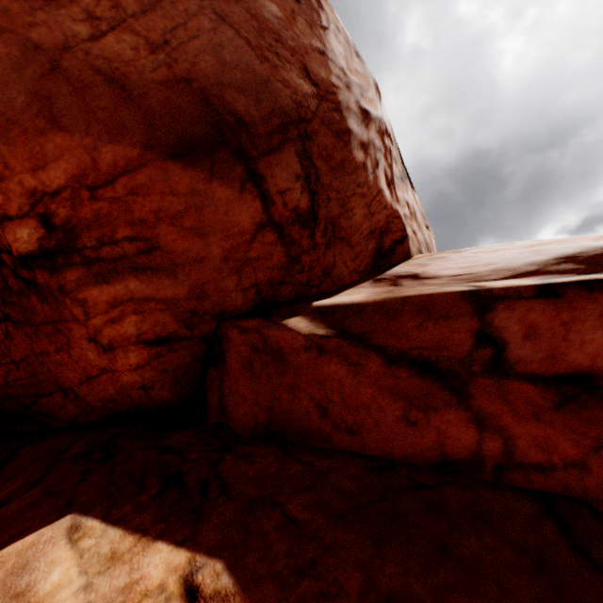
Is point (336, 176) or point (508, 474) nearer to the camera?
point (508, 474)

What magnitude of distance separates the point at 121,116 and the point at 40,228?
1.97m

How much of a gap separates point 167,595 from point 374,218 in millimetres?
6800

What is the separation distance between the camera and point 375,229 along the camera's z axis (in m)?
6.96

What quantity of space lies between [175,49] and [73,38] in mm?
1376

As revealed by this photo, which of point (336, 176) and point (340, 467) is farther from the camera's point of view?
point (336, 176)

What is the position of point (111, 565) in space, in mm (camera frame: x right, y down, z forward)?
(-1644, 2289, 2611)

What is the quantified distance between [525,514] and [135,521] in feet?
11.8

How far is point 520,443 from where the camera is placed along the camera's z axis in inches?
116

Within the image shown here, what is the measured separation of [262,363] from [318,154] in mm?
3898

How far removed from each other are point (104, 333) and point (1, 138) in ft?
9.48

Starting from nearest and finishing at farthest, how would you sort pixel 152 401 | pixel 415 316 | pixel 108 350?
1. pixel 415 316
2. pixel 108 350
3. pixel 152 401

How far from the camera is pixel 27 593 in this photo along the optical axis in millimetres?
2455

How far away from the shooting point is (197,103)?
4672mm

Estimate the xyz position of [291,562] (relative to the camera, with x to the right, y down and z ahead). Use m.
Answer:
(-0.08, 2.15, 2.48)

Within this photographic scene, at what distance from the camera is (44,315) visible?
4988 mm

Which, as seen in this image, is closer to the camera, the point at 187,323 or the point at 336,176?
the point at 187,323

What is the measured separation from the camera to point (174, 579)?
97.0 inches

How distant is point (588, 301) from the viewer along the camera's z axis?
331 centimetres

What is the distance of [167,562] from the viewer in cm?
260

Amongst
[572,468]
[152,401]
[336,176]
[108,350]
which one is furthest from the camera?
[336,176]

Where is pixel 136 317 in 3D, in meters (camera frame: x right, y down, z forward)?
(-2.62, 0.25, 4.77)

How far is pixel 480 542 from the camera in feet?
7.84
